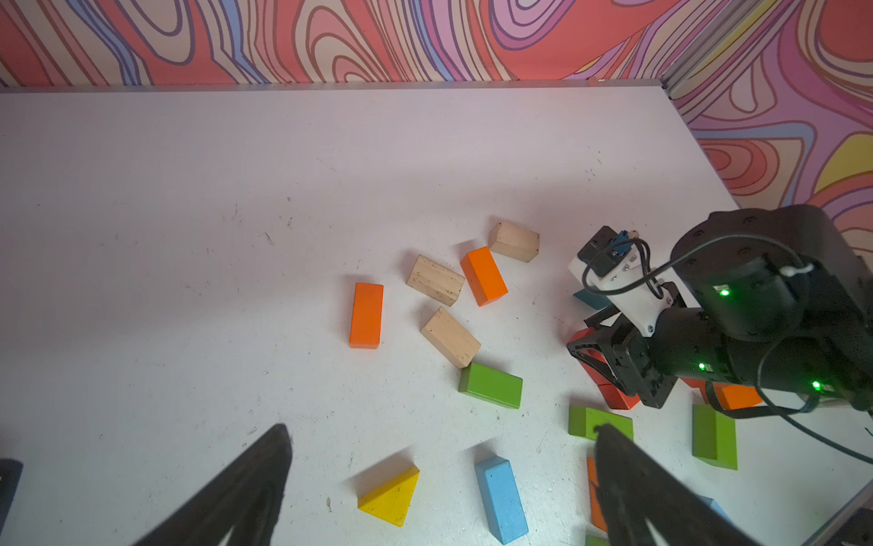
To reach the yellow triangle located at x=386, y=501, the hand has to go left.
Right now, the orange block located at x=365, y=336 is 221 mm from the gripper tips.
Only counting the approach direction, the yellow triangle located at x=386, y=501 is forward of the fingertip plane by 88 mm.
